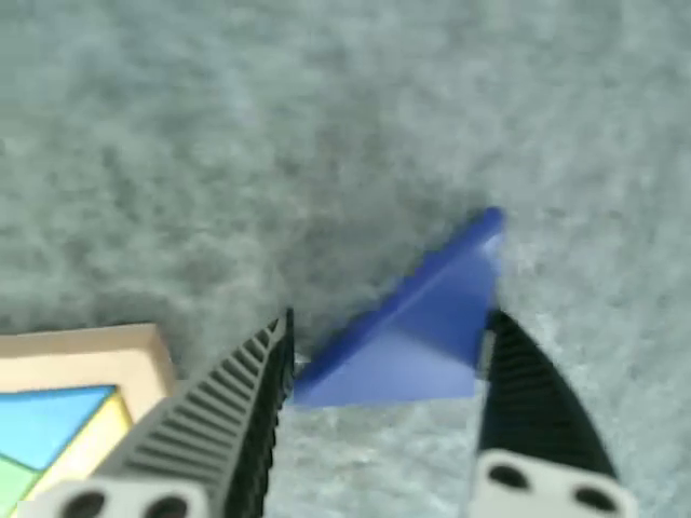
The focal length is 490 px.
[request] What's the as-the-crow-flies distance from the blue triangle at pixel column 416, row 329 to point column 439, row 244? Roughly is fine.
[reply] ~2cm.
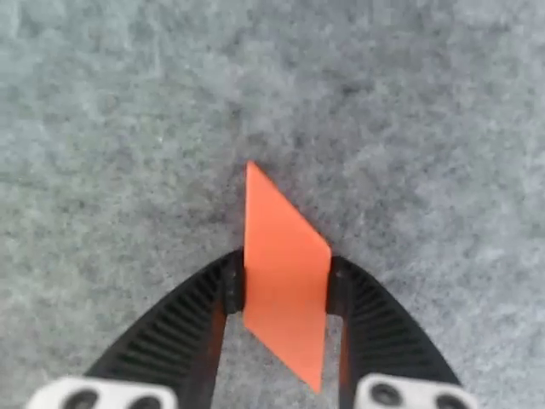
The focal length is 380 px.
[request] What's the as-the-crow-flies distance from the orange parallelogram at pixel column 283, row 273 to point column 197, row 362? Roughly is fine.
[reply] ~4cm.
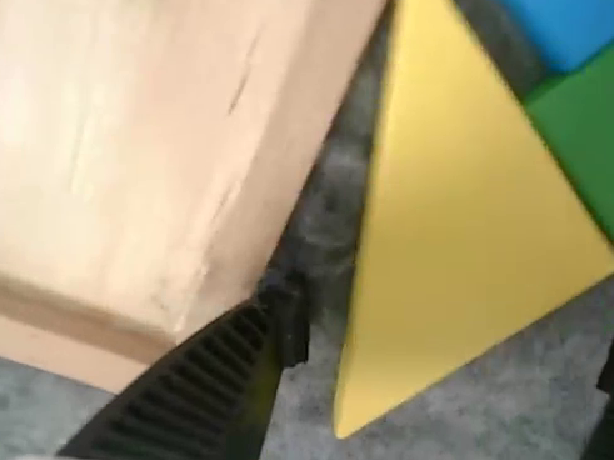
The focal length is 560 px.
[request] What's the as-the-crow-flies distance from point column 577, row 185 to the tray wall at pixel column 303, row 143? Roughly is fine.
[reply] ~5cm.
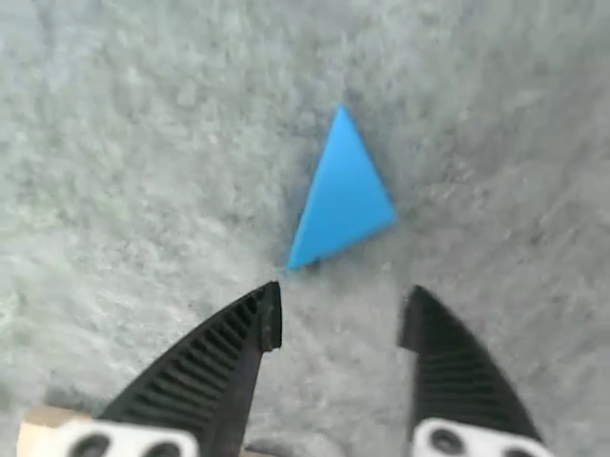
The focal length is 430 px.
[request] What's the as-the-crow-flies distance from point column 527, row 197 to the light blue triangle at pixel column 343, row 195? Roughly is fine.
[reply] ~6cm.
